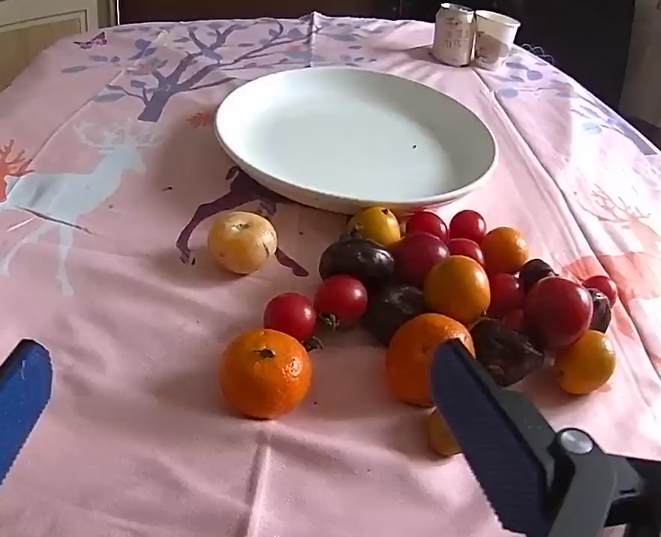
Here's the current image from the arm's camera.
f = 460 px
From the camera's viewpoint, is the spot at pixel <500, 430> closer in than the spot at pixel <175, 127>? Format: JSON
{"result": true}

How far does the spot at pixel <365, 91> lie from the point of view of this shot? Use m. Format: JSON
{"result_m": 0.489}

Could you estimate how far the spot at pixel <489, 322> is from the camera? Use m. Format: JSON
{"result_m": 0.240}

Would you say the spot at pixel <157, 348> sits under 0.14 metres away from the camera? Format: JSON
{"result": false}

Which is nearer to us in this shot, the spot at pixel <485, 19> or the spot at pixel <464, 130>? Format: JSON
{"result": "spot at pixel <464, 130>"}

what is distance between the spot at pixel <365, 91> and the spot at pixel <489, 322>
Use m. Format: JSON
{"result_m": 0.338}

